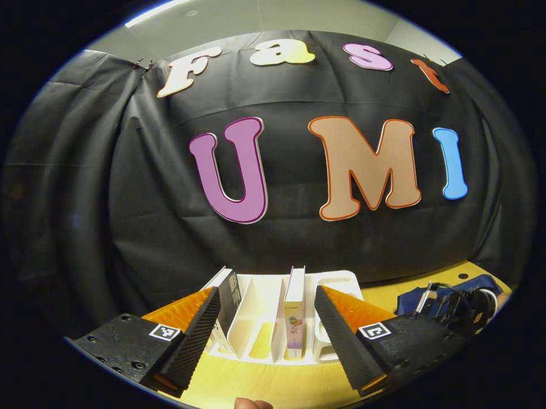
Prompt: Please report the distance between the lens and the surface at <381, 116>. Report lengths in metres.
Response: Maybe 0.393 m.

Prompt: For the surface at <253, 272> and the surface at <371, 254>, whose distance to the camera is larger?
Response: The surface at <253, 272> is the farther one.

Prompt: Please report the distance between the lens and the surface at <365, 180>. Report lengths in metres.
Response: The camera is 0.422 m from the surface at <365, 180>.

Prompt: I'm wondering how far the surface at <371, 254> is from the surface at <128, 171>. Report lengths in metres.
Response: I'd say 0.846 m.

